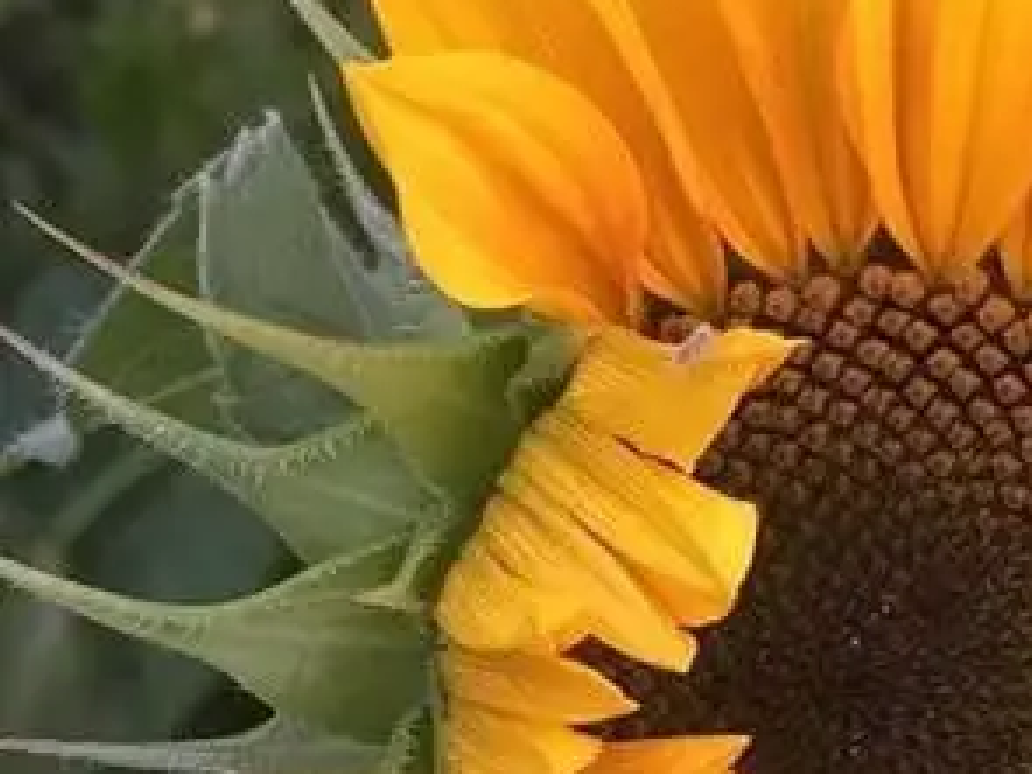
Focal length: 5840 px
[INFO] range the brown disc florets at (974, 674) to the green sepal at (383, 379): 0.057 m
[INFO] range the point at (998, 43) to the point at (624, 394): 0.039 m
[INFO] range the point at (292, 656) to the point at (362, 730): 0.010 m
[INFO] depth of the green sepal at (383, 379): 0.379 m
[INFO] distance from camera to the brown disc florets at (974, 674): 0.418 m
